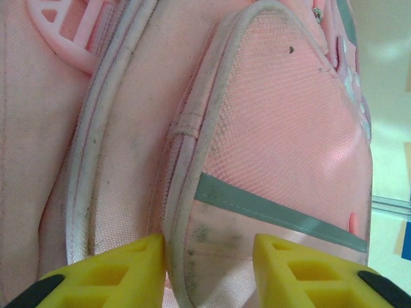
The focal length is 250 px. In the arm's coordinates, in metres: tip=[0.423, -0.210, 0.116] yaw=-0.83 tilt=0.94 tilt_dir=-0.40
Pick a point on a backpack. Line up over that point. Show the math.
Backpack: pixel (275, 128)
Going straight down, the gripper lands at: (210, 246)
Offset right in the image ≈ 0.049 m
Offset up in the image ≈ 0.042 m
Image right, in the arm's axes = (cos(yaw), sin(yaw)) = (cos(-0.83), sin(-0.83)) = (0.675, -0.738)
Image up, in the arm's axes = (-sin(yaw), cos(yaw)) = (0.738, 0.675)
Move = offset right * image right + offset up * image up = 0.049 * (0.675, -0.738) + 0.042 * (0.738, 0.675) = (0.064, -0.008) m
Goal = tip + move = (0.423, -0.210) + (0.064, -0.008) = (0.487, -0.218) m
Distance to move = sqrt(0.064^2 + (-0.008)^2) = 0.064 m
Lined up to begin with (within 0.02 m)? 0.064 >= 0.02, so no
